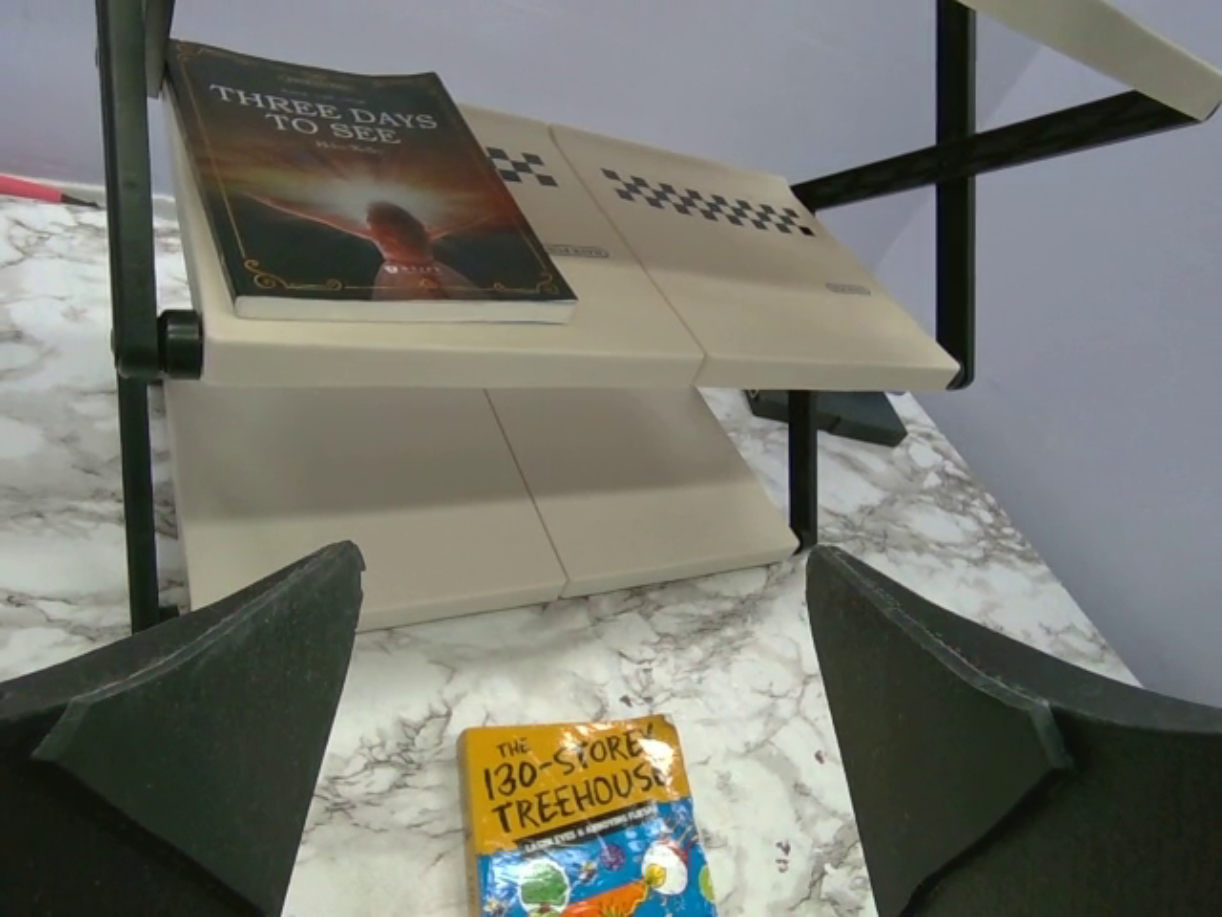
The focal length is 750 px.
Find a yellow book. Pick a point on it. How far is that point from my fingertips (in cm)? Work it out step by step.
Where the fingertips would meet: at (583, 562), depth ≈ 14.9 cm
Yellow book: at (579, 816), depth ≈ 41.5 cm
Forward = object depth - fingertip depth = 41.5 - 14.9 = 26.6 cm
Right of the fingertips ≈ -1.4 cm
Down from the fingertips ≈ 17.6 cm
Distance = √(forward² + right² + down²) = √(26.6² + (-1.4)² + 17.6²) = 31.9 cm
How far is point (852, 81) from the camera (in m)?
0.837
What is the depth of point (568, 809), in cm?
41.6
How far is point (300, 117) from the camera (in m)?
0.367
